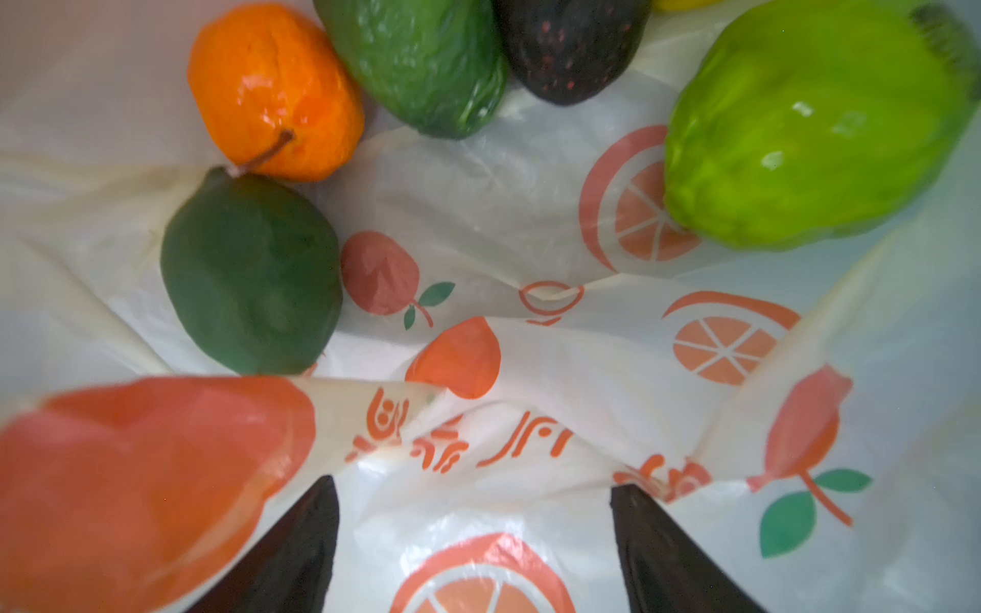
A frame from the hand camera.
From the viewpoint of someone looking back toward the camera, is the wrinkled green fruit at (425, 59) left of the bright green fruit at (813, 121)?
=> No.
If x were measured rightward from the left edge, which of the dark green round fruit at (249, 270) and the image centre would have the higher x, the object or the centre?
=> The centre.
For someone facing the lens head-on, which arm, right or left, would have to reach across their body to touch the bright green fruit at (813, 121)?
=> Right.
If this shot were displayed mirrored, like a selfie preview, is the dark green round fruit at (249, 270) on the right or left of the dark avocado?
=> Right.
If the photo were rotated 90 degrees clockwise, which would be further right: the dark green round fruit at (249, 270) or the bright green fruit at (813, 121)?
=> The bright green fruit.
